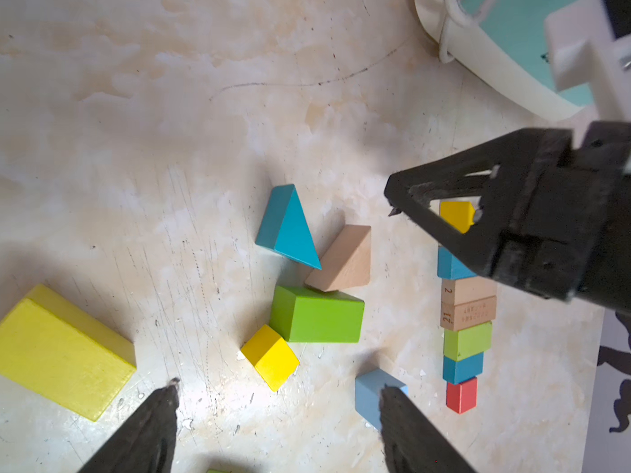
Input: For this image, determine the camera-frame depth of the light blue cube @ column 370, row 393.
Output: Estimated at 25.2 cm.
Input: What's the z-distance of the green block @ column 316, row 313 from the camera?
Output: Approximately 20.1 cm.
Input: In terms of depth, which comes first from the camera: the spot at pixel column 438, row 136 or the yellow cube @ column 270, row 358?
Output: The yellow cube @ column 270, row 358 is closer to the camera.
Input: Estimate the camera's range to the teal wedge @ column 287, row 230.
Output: The camera is 18.4 cm from the teal wedge @ column 287, row 230.
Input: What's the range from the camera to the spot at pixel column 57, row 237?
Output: 13.7 cm.
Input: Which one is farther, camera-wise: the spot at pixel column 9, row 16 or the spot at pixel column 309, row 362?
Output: The spot at pixel column 309, row 362, I'd say.
